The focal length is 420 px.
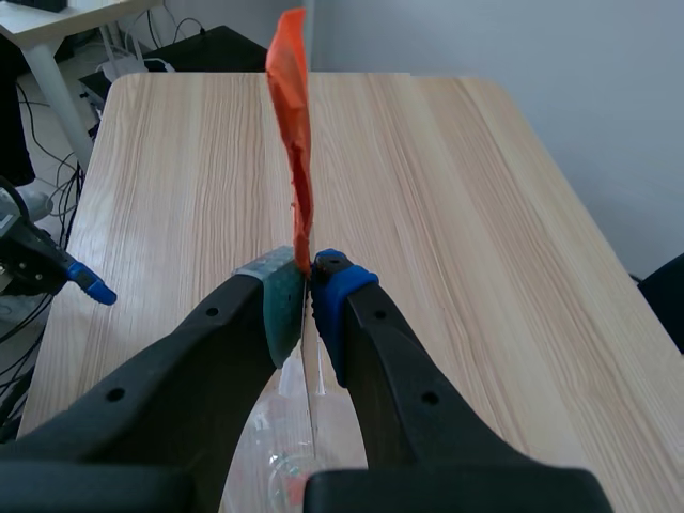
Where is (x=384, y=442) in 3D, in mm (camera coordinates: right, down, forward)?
(6, 32, 71)

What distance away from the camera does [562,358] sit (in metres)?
0.410

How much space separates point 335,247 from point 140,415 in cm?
39.9

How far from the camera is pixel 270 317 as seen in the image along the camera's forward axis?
10.5 cm

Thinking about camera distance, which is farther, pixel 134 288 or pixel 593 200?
pixel 593 200

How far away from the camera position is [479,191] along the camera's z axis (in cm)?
53.7

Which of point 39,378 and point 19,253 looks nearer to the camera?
point 19,253

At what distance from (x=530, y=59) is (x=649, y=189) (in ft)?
1.216

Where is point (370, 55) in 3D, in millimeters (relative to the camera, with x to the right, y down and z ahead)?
(66, -609, 1271)

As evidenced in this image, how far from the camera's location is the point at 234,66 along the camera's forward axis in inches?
43.14

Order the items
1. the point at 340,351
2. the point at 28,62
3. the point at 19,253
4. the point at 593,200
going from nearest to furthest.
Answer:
the point at 340,351, the point at 19,253, the point at 28,62, the point at 593,200

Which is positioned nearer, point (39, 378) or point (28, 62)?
point (39, 378)

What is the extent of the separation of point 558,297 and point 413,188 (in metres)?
0.209

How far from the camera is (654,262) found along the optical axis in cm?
90.1

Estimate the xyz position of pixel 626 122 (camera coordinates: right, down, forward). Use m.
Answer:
(0.552, -0.262, 0.820)

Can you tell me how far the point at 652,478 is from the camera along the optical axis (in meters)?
0.352

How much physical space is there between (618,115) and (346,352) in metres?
0.951

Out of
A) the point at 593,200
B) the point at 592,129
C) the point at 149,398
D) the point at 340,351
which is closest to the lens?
the point at 149,398

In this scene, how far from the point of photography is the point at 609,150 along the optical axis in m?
0.869

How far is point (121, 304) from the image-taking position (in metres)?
0.390

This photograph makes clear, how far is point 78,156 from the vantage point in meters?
0.862

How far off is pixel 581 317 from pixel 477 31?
79.1 cm

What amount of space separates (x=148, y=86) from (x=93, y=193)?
212 millimetres
